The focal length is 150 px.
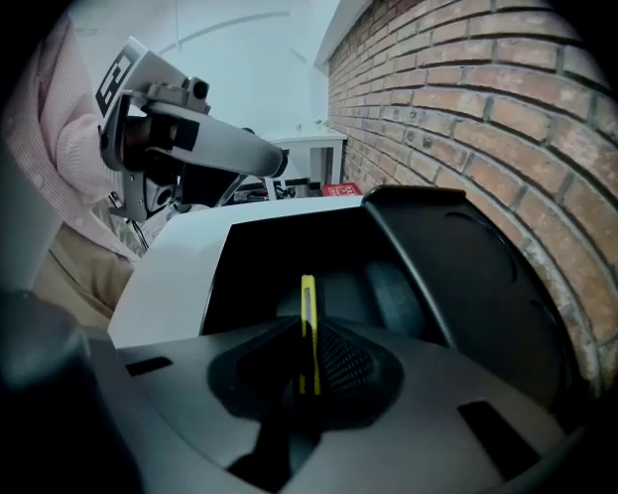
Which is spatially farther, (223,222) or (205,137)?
(223,222)

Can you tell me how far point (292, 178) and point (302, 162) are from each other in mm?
237

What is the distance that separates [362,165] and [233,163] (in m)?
0.756

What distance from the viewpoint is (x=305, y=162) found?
1640mm

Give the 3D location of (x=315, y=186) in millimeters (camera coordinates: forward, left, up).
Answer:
(1794, -85, 757)

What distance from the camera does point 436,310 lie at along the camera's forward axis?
55 millimetres

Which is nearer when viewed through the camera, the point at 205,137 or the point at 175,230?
the point at 205,137

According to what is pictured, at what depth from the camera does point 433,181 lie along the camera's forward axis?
0.275 m

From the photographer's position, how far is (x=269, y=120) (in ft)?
4.235

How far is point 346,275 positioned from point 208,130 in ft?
0.548

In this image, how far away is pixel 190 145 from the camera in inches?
2.63

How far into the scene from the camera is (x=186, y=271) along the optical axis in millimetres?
169

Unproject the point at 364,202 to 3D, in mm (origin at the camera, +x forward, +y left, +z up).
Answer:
(119, -47, 38)

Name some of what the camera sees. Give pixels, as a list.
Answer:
- utility knife [308, 316]

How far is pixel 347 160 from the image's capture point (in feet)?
2.847

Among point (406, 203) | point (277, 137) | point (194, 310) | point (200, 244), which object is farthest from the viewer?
point (277, 137)

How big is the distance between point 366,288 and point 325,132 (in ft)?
3.680

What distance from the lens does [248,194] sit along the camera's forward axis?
1676 millimetres
